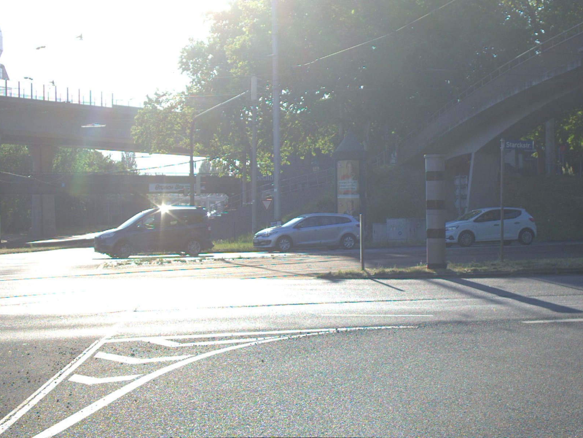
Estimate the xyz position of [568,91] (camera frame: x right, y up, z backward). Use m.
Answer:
(11.29, 5.13, -50.84)

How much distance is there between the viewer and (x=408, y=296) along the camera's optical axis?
21.1 m

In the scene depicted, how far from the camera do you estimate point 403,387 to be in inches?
424

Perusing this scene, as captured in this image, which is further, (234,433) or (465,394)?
(465,394)

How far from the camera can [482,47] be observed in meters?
78.0

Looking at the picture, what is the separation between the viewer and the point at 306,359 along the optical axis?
41.2ft

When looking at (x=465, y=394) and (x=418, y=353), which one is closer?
(x=465, y=394)

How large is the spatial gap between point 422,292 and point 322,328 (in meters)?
6.21

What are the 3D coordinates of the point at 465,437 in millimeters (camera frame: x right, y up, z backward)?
(1176, -1465, -8465)

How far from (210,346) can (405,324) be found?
3423 millimetres

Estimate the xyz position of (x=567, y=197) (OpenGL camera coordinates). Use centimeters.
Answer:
(1531, 117, -6924)

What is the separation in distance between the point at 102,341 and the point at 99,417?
5.19 meters

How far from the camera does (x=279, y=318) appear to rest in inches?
668

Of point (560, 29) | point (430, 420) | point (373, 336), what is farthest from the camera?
point (560, 29)

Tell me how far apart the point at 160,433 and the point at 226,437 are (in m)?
0.46

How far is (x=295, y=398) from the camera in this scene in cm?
1004

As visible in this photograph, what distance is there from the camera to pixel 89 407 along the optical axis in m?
9.61

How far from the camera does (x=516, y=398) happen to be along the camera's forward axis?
402 inches

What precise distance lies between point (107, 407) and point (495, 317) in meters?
8.77

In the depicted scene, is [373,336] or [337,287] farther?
[337,287]

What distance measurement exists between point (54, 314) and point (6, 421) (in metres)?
8.90

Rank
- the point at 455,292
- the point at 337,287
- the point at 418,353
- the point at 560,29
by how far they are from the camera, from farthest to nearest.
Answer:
the point at 560,29, the point at 337,287, the point at 455,292, the point at 418,353

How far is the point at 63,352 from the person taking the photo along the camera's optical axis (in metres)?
13.3
